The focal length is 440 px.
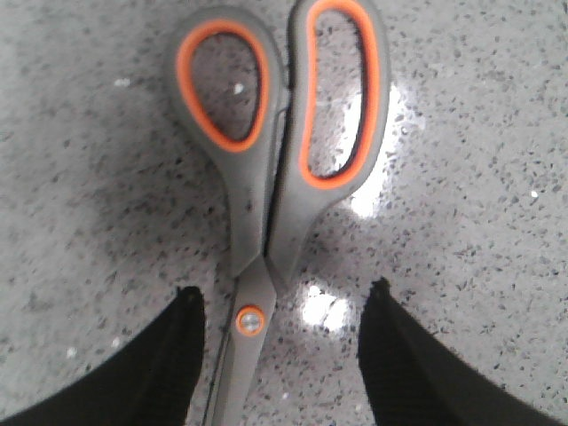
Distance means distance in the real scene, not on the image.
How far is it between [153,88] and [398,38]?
3.56 inches

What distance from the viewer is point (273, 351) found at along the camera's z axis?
17.4 cm

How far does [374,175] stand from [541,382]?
108 millimetres

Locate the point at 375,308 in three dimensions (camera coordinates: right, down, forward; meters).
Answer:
(0.021, 0.026, 0.101)

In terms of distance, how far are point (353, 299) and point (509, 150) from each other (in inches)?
3.19

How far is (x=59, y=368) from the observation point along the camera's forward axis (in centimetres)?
17.3

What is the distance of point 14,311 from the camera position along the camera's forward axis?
16.9 centimetres

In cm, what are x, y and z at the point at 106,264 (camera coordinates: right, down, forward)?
(-6.8, 2.6, 16.8)

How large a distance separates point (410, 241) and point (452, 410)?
106mm

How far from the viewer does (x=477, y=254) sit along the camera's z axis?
0.169 metres

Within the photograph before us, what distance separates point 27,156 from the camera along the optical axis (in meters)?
0.162

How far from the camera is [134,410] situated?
0.209 feet

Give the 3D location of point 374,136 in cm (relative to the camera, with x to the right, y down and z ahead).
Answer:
(3.2, -2.1, 15.6)

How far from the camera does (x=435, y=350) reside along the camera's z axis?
0.085 m

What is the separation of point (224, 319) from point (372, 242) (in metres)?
0.065

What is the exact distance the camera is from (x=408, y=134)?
0.163 metres

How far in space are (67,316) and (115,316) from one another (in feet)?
0.061

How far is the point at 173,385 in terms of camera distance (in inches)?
3.38
